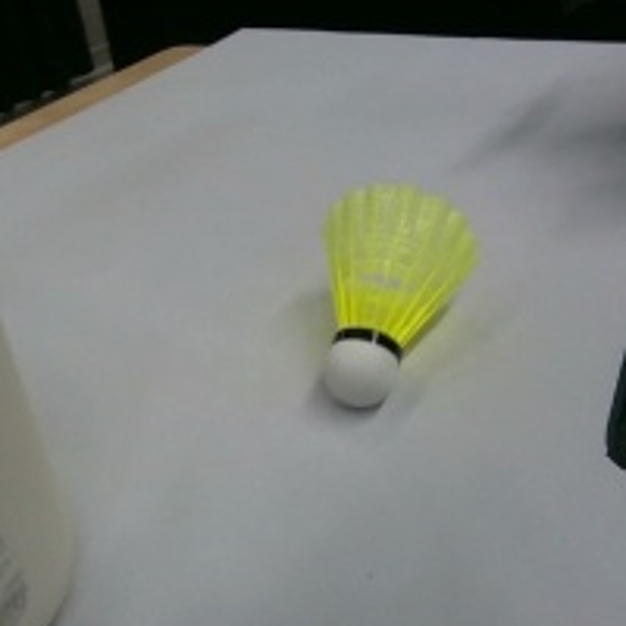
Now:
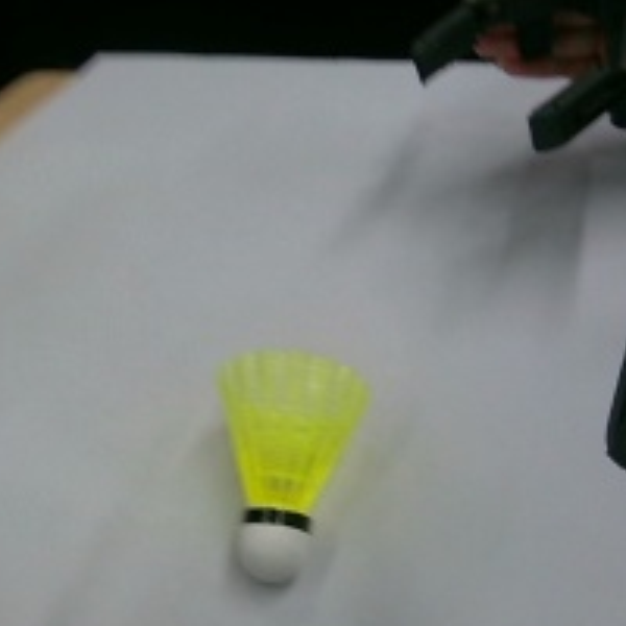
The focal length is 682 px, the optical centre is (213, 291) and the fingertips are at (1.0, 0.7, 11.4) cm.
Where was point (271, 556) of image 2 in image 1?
[358, 371]
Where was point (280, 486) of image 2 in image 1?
[376, 311]
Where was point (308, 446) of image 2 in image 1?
[409, 276]
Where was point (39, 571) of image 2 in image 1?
[127, 382]
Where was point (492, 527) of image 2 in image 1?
[597, 391]
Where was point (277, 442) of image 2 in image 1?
[377, 270]
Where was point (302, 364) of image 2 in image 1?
[411, 201]
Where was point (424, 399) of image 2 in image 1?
[534, 286]
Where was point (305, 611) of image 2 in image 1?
[386, 436]
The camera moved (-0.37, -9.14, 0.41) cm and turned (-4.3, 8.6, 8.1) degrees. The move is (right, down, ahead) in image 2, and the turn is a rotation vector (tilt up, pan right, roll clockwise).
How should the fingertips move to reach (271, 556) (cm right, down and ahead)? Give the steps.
In image 1: (358, 371)
Lens distortion: small
With the camera's turn undone = (358, 371) rotated by (4.3, -8.6, -8.1) degrees = (259, 305)
Disparity in y = 305 - 556 = -251 px
Pixels from centre = 305 - 291 = 14 px
Depth = (focal length · move down - pixels from centre · move ahead) / disparity = (682 · (-9.14) - 14 · 0.41) / (-251) = (-6233.48 - 5.74) / (-251) = -6239.22 / (-251) = 24.9 cm
Right of the camera = (x - centre x) · depth / focal length = (271 - 213) · 24.9 / 682 = 2.1 cm
Down from the camera = (y - centre y) · depth / focal length = (556 - 291) · 24.9 / 682 = 9.7 cm
From the fingertips = (right, down, depth) - fingertips = (2.1, 9.7, 24.9) - (1.0, 0.7, 11.4) = (1.1, 9.0, 13.5) cm
Is that point where the fingertips would close? no
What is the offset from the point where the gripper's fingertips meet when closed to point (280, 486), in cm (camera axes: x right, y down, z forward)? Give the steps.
In image 1: (376, 311)
Lens distortion: small
With the camera's turn undone = (376, 311) rotated by (4.3, -8.6, -8.1) degrees = (269, 244)
Disparity in y = 244 - 486 = -242 px
Pixels from centre = 244 - 291 = -47 px
Depth = (focal length · move down - pixels from centre · move ahead) / disparity = (682 · (-9.14) - (-47) · 0.41) / (-242) = (-6233.48 - (-19.27)) / (-242) = -6214.21 / (-242) = 25.7 cm
Right of the camera = (x - centre x) · depth / focal length = (280 - 213) · 25.7 / 682 = 2.5 cm
Down from the camera = (y - centre y) · depth / focal length = (486 - 291) · 25.7 / 682 = 7.3 cm
From the fingertips = (right, down, depth) - fingertips = (2.5, 7.3, 25.7) - (1.0, 0.7, 11.4) = (1.5, 6.6, 14.3) cm
Is that point where the fingertips would close? no
